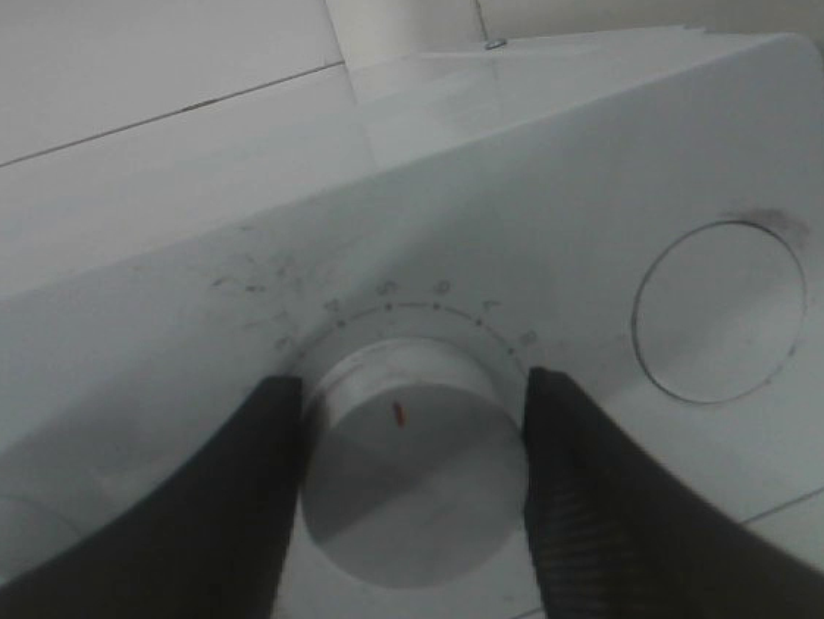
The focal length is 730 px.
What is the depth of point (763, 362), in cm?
13.9
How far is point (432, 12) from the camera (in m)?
0.448
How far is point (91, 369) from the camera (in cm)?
11.7
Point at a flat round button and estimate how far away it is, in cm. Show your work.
Pixel: (717, 313)
Edge pixels: (651, 380), (786, 245)
Size in the image = √((786 - 651)² + (380 - 245)²) = 191 px
Real size ≈ 3.5 cm
Distance = focal length · real size / size in the image = 730 · 3.5 / 191 = 13.4 cm
